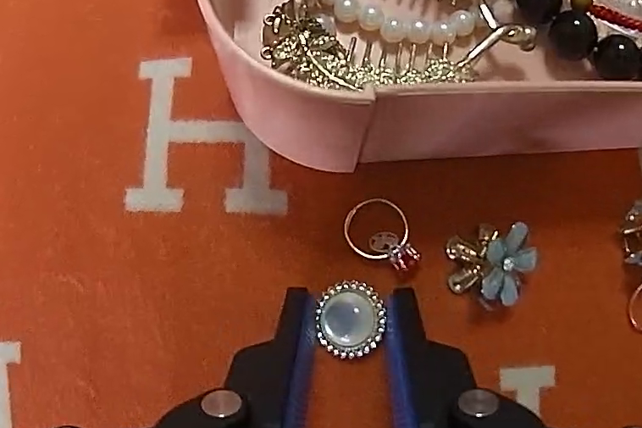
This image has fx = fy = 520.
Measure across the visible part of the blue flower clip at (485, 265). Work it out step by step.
Physical size ≈ 2.1 cm
Edges: (457, 267), (537, 263)
Size in pixels = √((537 − 457)² + (267 − 263)²) = 80 px
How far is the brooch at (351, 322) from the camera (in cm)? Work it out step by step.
Physical size ≈ 2.0 cm
Edges: (351, 280), (351, 359)
Size in pixels = 359 − 280 = 79 px
Distance = focal length × physical size ÷ size in pixels = 520 × 2.0 ÷ 79 = 13.2 cm
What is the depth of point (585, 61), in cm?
15.2
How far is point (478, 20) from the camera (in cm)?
14.9
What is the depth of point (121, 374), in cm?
12.0
